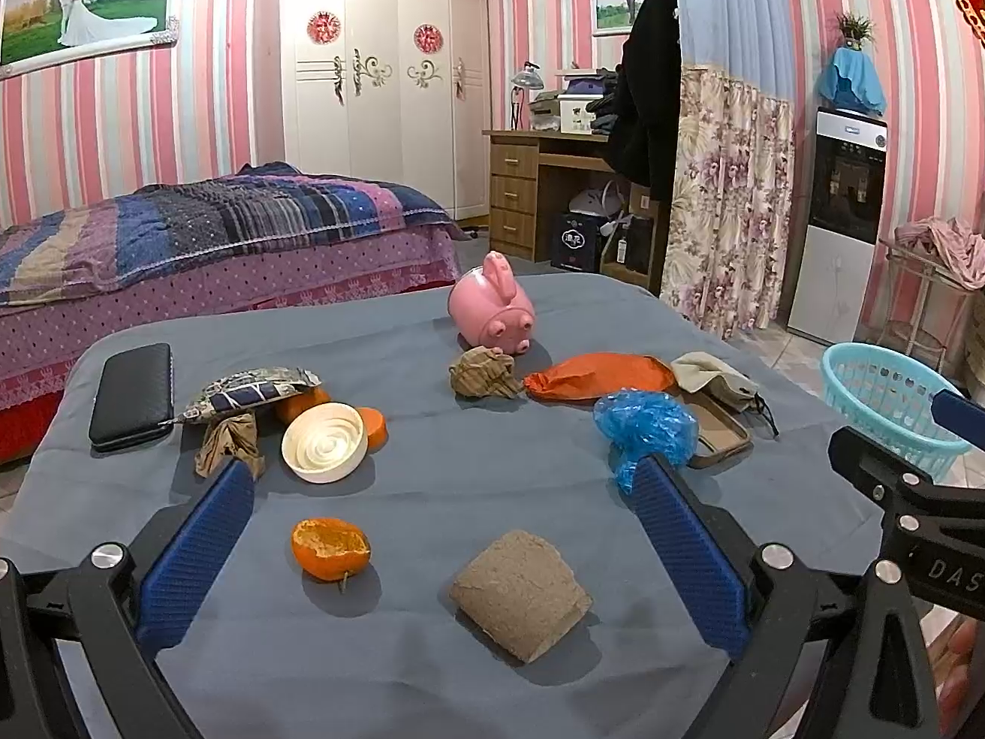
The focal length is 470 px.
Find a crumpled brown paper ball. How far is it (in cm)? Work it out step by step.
Location: (483, 372)
Edge pixels: (449, 373), (513, 372)
Span in the image = √((513 - 449)² + (373 - 372)²) = 64 px
Physical span ≈ 5.5 cm
Distance from the camera = focal length × physical span / span in the image = 470 × 5.5 / 64 = 40.4 cm
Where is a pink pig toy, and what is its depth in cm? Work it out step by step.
Location: (492, 309)
Edge pixels: (467, 272), (515, 355)
Span in the image = √((515 - 467)² + (355 - 272)²) = 96 px
Physical span ≈ 9.4 cm
Distance from the camera = focal length × physical span / span in the image = 470 × 9.4 / 96 = 46.0 cm
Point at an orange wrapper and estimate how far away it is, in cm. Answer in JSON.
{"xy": [599, 376], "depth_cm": 37.6}
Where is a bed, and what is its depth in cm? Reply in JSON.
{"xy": [141, 258], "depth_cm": 98.4}
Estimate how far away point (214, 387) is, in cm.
34.0
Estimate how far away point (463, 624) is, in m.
0.198
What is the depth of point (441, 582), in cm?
22.3
